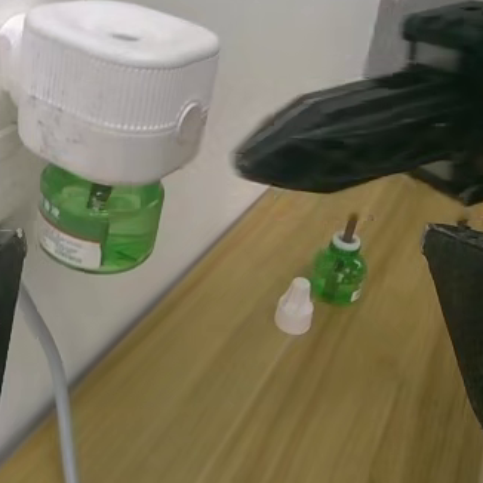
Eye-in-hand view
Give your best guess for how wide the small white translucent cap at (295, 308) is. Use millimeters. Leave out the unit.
25
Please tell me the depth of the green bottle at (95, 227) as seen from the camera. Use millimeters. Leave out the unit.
198
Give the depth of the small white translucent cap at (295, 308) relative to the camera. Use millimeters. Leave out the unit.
416
